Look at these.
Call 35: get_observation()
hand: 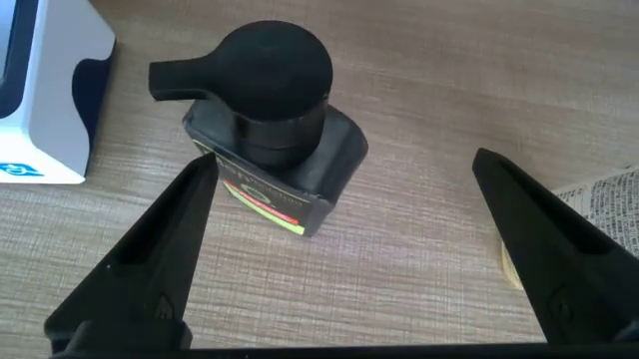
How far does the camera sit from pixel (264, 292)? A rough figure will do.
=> 0.19 m
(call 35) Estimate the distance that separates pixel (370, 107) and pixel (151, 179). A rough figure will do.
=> 0.16 m
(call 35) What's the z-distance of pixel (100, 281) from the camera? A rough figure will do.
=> 0.07 m
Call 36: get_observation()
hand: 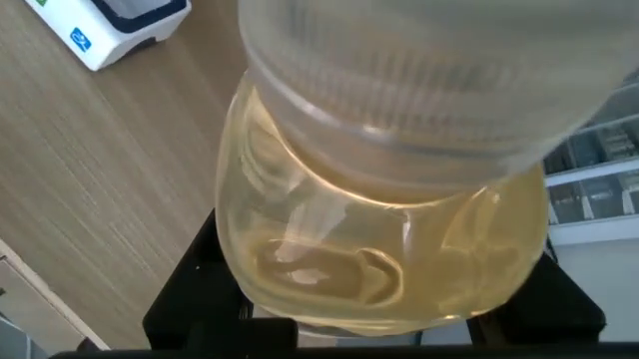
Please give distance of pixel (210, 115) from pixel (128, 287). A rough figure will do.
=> 0.19 m
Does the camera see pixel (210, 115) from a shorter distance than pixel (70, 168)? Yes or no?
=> no
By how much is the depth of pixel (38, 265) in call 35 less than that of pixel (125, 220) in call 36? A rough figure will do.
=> 0.08 m
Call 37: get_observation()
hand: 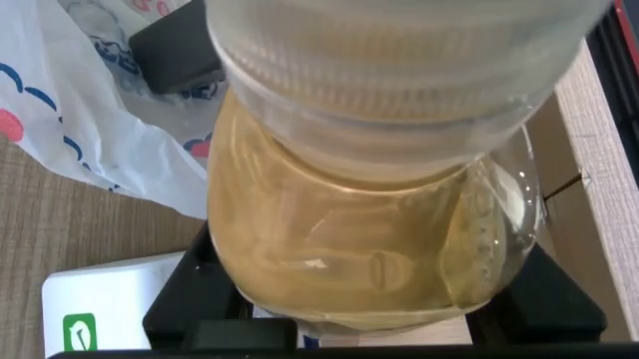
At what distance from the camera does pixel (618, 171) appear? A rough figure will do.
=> 0.26 m
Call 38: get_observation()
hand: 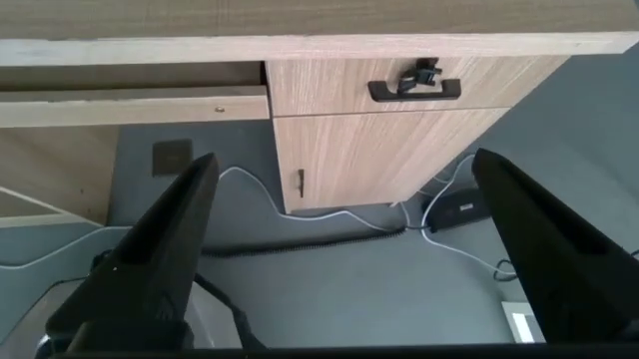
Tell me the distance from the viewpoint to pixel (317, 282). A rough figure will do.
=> 0.89 m
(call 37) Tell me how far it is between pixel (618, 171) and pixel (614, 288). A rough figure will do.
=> 0.10 m
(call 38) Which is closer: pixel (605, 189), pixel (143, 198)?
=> pixel (143, 198)
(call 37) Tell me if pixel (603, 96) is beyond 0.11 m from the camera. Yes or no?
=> yes
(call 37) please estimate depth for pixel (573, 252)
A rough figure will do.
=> 0.29 m
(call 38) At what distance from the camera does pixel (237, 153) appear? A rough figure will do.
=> 1.01 m
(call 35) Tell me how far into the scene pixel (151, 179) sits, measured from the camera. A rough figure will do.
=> 0.21 m
